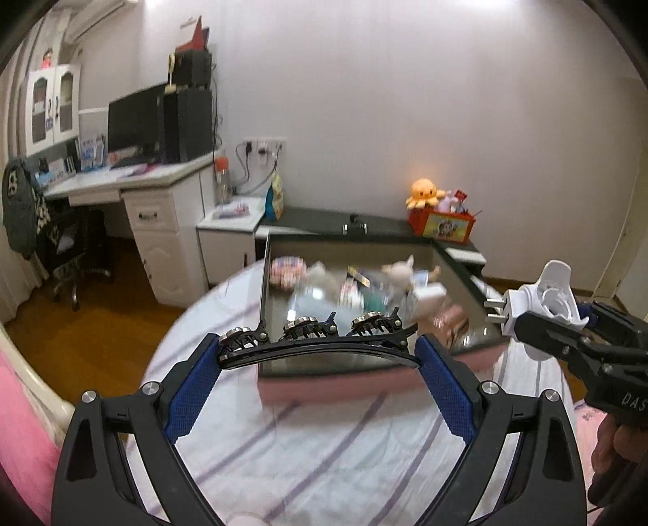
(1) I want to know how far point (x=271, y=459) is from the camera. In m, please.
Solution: About 0.16 m.
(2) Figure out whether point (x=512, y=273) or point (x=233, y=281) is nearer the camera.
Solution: Point (x=233, y=281).
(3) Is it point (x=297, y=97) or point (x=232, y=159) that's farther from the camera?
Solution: Point (x=232, y=159) is the more distant one.
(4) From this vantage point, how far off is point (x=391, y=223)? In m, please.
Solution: About 1.35 m.
